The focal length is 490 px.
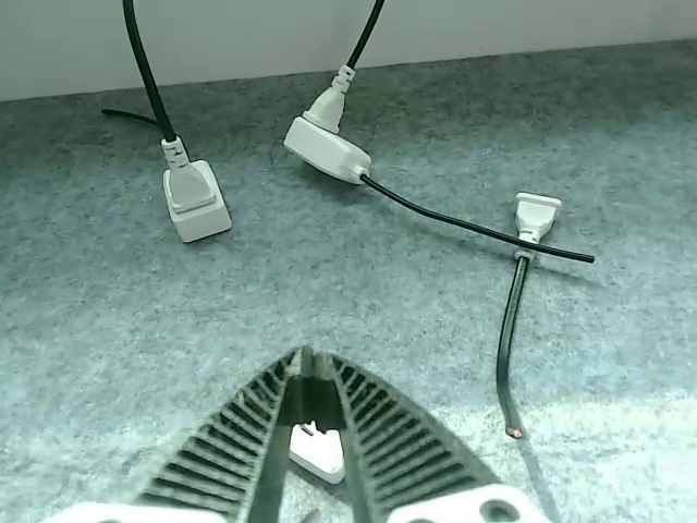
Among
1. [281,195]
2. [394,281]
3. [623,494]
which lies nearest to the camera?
[623,494]

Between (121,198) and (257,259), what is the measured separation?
4.32 inches

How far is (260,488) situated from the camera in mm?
79

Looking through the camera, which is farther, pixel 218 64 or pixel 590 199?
pixel 218 64

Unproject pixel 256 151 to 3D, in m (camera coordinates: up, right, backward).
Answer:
(0.073, -0.069, -0.325)

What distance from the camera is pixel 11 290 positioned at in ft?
0.88

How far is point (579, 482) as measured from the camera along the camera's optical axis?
0.601 ft

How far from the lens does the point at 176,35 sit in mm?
364

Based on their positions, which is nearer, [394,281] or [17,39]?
[394,281]

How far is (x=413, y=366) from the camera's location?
8.58 inches

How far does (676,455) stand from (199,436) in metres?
0.18

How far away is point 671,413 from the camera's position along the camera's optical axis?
0.642 ft

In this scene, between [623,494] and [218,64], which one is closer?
[623,494]

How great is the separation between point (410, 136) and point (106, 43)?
241mm

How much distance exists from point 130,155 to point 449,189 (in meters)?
0.22

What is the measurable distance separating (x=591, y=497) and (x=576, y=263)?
4.36 inches

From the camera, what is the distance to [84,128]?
1.182 feet

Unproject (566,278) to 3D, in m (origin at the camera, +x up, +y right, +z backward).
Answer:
(-0.008, 0.101, -0.241)

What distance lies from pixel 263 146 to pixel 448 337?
18.5cm

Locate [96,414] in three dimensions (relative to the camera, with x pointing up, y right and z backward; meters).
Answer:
(-0.067, -0.117, -0.218)

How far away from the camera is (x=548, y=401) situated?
0.668ft

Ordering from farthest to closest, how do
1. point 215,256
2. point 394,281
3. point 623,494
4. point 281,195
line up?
1. point 281,195
2. point 215,256
3. point 394,281
4. point 623,494

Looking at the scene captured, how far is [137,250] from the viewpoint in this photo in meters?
0.28
